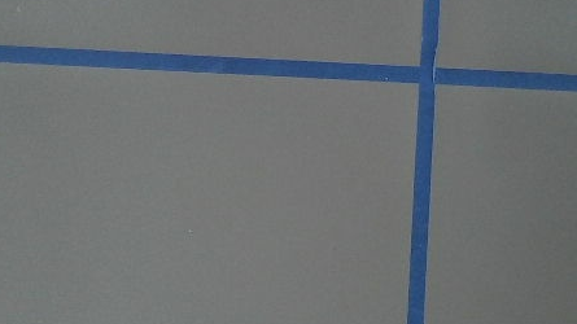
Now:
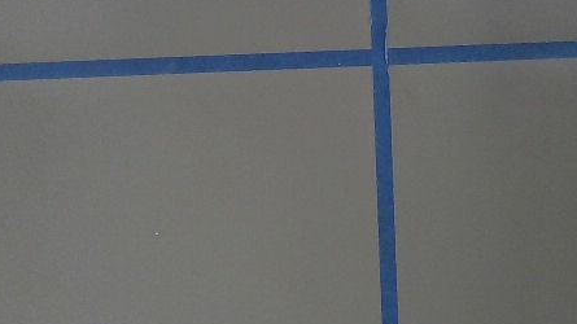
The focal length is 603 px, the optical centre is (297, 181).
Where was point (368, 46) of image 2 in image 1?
[417, 63]
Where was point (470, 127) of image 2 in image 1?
[509, 152]
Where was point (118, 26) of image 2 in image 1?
[171, 21]
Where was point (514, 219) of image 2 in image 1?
[545, 247]
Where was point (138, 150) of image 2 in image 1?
[178, 146]
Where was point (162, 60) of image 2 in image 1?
[211, 58]
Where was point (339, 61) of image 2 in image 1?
[386, 75]
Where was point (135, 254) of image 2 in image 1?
[166, 249]
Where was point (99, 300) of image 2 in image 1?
[125, 292]
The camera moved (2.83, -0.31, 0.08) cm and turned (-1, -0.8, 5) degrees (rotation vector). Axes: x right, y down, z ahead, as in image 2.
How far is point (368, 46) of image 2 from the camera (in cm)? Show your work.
In image 1: (417, 63)
Lens distortion: small
With the camera's turn undone = (417, 63) rotated by (1, 0.8, -5) degrees = (415, 41)
Disparity in x = 415 - 368 = 47 px
Pixels from centre = 415 - 297 = 118 px
Depth = (focal length × move right - pixels from centre × move ahead) / disparity = (603 × 2.83 - 118 × 0.08) / 47 = (1706.49 - 9.44) / 47 = 1697.05 / 47 = 36.1 cm
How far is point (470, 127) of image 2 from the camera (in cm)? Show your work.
In image 1: (509, 152)
Lens distortion: small
With the camera's turn undone = (509, 152) rotated by (1, 0.8, -5) degrees = (515, 122)
Disparity in x = 515 - 470 = 45 px
Pixels from centre = 515 - 297 = 218 px
Depth = (focal length × move right - pixels from centre × move ahead) / disparity = (603 × 2.83 - 218 × 0.08) / 45 = (1706.49 - 17.44) / 45 = 1689.05 / 45 = 37.5 cm
